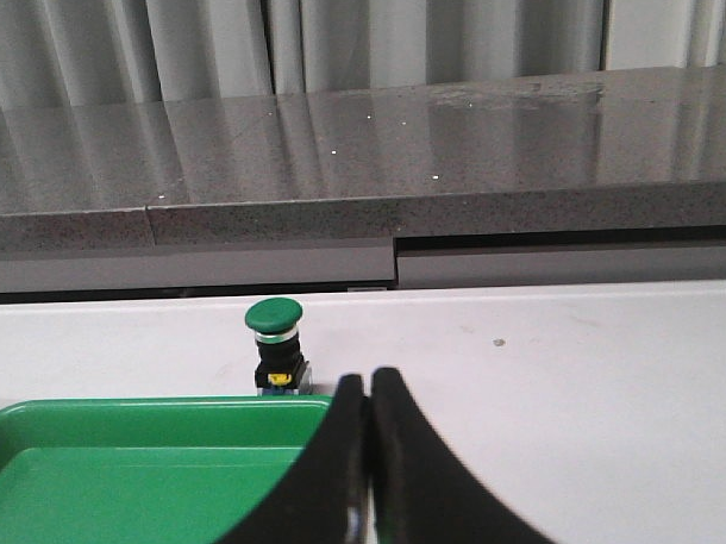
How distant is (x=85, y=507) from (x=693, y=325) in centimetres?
45.3

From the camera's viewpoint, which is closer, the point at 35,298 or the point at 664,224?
the point at 664,224

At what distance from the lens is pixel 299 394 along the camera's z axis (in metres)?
0.402

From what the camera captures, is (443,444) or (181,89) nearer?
(443,444)

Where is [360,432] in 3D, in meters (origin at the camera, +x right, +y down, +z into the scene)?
(0.000, 0.024, 0.089)

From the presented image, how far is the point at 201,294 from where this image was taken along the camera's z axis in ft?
1.941

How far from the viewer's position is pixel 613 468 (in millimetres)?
349

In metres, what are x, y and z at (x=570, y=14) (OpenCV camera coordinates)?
(0.346, -0.428, 0.971)

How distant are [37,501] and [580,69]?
0.981m

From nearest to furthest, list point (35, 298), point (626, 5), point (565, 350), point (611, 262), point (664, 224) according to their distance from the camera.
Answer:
1. point (565, 350)
2. point (664, 224)
3. point (611, 262)
4. point (35, 298)
5. point (626, 5)

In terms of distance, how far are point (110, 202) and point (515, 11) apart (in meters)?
0.714

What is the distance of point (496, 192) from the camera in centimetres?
50.3

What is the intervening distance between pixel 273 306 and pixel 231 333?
0.459 feet

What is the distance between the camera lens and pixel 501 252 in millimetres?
544

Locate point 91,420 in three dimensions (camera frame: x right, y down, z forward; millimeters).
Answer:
(-181, 99, 397)

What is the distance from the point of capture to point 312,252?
560 millimetres

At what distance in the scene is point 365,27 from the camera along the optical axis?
97.9 cm

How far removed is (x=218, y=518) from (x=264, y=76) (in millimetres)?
858

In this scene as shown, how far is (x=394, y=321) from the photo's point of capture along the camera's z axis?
1.680 feet

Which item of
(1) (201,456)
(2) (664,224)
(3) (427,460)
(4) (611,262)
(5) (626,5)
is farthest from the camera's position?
(5) (626,5)

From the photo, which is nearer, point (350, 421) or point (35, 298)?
point (350, 421)

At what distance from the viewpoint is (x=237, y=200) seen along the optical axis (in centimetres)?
54.1

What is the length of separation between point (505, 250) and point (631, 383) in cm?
17.1
